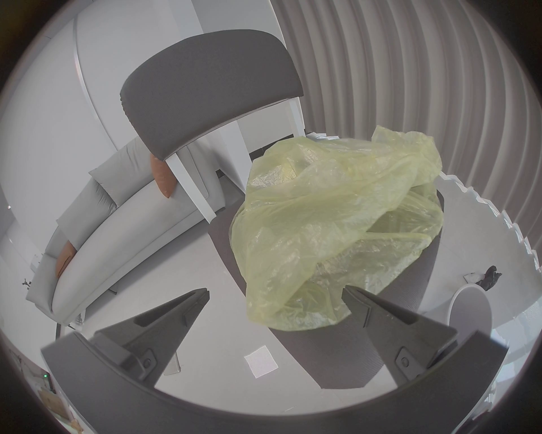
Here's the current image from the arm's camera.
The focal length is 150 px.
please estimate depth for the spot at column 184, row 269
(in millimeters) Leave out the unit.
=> 815
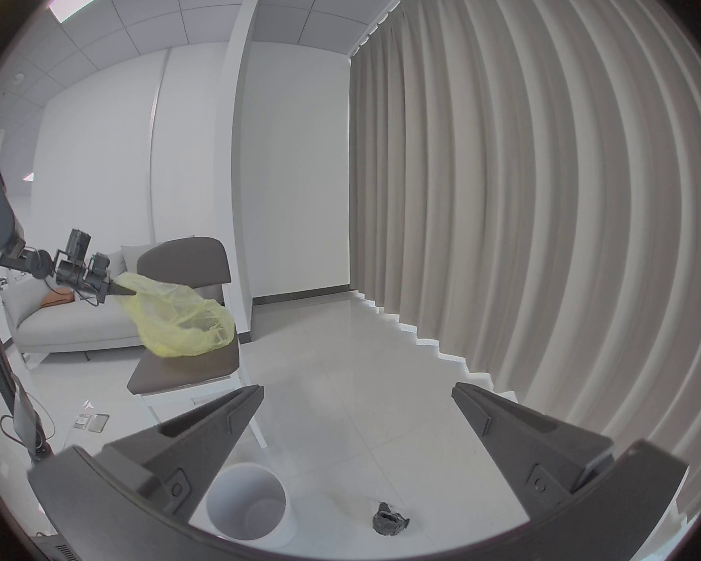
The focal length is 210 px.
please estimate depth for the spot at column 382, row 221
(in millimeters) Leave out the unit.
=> 1735
